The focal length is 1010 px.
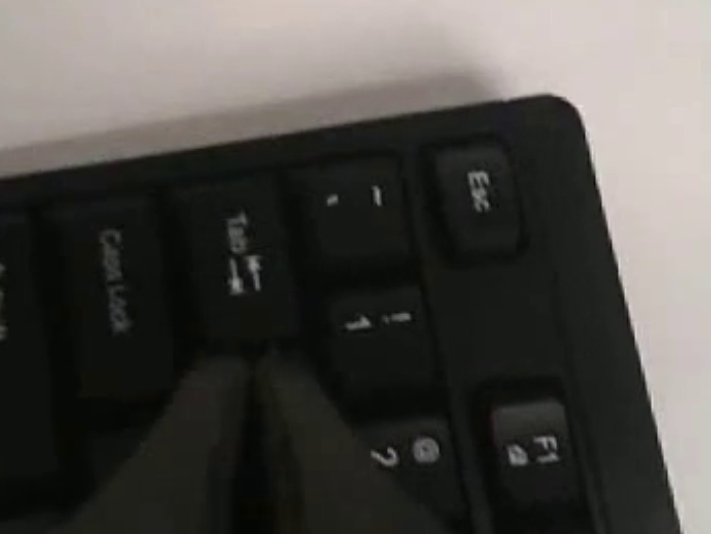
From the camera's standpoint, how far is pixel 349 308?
15.1 centimetres

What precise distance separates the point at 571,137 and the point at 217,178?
5.5cm

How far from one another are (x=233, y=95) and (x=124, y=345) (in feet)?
0.162

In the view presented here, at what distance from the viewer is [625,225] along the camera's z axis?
176 mm

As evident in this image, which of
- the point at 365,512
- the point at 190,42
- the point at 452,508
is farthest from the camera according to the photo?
the point at 190,42

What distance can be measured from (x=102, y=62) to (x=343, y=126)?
4.4 centimetres

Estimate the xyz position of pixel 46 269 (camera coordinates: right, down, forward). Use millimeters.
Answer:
(-45, 0, 146)

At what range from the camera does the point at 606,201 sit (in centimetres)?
17.7

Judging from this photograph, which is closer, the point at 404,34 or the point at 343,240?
the point at 343,240

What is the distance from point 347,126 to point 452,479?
0.055 meters

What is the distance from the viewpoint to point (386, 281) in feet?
0.500

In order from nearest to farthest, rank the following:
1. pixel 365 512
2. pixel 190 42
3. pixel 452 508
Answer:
pixel 365 512 → pixel 452 508 → pixel 190 42

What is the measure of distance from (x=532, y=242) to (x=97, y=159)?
0.234 ft

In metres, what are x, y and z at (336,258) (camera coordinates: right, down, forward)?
(-0.003, -0.001, 0.152)

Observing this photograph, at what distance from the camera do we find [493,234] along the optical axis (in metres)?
0.155

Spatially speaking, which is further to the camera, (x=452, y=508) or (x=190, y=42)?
(x=190, y=42)

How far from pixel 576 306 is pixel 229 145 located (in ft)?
0.188

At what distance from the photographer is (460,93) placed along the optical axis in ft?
0.578

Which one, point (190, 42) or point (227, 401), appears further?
point (190, 42)

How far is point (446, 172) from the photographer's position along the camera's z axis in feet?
0.511

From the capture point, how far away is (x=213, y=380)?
4.24 inches

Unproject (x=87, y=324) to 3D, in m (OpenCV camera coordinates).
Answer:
(-0.039, 0.009, 0.146)

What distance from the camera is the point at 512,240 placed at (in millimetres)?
155
